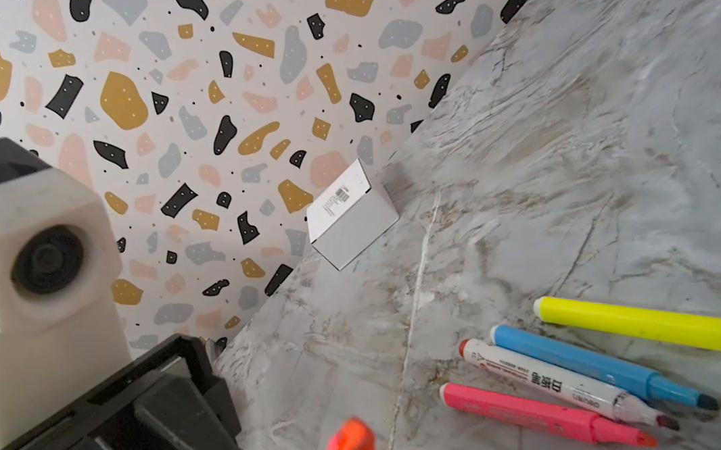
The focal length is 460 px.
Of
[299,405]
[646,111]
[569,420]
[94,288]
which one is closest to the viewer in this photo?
[94,288]

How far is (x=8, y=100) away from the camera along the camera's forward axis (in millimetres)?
534

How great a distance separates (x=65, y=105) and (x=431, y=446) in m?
0.570

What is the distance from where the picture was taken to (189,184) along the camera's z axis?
629 millimetres

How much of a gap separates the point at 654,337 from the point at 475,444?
11.2 centimetres

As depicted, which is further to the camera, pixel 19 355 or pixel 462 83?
pixel 462 83

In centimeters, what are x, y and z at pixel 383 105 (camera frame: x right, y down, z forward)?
(2.7, -15.5, 69.1)

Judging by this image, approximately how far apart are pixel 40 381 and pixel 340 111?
0.584m

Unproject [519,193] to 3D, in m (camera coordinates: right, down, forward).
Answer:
(0.129, -0.021, 0.415)

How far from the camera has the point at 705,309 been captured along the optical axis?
0.259 metres

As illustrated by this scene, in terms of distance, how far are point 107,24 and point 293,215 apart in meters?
0.331

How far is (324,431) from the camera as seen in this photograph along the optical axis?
0.382 metres

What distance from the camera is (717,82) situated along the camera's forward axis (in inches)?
14.05

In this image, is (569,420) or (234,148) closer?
(569,420)

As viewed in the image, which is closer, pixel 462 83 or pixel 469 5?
pixel 462 83

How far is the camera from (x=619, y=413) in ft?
0.778

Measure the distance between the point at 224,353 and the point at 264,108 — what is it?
32.5 cm

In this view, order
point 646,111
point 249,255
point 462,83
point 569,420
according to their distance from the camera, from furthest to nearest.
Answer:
1. point 249,255
2. point 462,83
3. point 646,111
4. point 569,420

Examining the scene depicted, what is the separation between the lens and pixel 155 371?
0.150m

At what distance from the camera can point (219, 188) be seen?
0.644m

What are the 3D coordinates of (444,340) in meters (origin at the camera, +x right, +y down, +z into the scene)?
(0.063, 0.086, 0.360)

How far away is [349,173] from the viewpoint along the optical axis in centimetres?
56.6

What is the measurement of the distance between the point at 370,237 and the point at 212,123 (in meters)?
0.273
